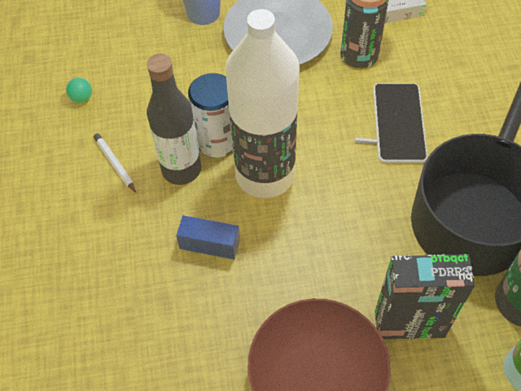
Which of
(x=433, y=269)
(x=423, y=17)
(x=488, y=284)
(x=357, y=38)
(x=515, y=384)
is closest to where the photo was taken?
(x=433, y=269)

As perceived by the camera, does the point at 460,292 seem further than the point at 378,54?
No

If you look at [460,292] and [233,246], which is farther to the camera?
[233,246]

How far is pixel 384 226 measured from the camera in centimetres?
100.6

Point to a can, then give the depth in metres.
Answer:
[212, 114], 0.977 metres

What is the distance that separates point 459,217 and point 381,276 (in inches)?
5.75

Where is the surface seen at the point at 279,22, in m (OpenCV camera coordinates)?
(0.032, -0.291, 1.206)

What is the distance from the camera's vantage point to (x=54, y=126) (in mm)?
1108

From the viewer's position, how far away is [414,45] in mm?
1179

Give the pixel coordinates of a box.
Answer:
(422, 296)

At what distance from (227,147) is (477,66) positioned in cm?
43.2

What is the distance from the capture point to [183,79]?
1152 mm

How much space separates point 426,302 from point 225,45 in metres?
0.58

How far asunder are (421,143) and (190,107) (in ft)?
1.17

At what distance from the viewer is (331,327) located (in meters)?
0.92

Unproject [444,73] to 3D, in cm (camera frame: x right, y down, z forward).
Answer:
(29.3, -19.4, 114.6)

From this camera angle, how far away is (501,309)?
0.93m

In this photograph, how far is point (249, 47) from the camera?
811mm

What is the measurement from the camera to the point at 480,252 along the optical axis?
2.964ft
